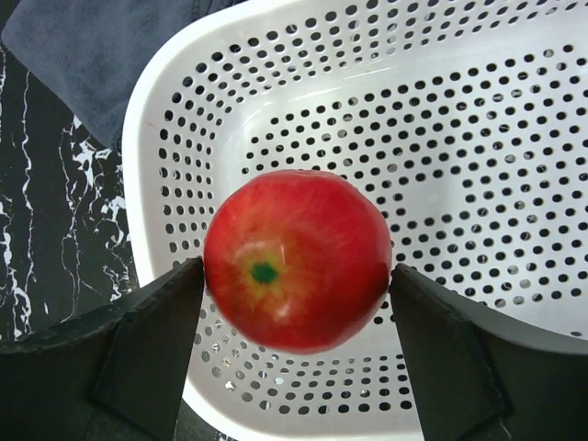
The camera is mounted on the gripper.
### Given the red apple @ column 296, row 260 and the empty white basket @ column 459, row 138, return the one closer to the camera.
red apple

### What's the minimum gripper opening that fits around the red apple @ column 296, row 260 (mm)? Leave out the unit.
72

